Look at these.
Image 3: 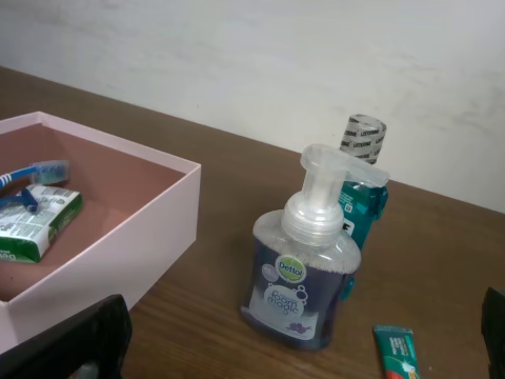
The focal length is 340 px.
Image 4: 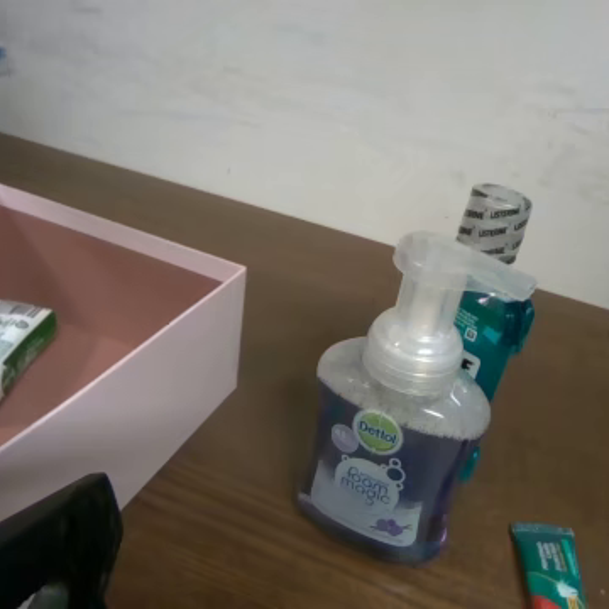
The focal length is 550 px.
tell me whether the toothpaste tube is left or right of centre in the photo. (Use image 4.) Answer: right
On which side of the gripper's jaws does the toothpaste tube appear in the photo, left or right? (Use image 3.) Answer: right
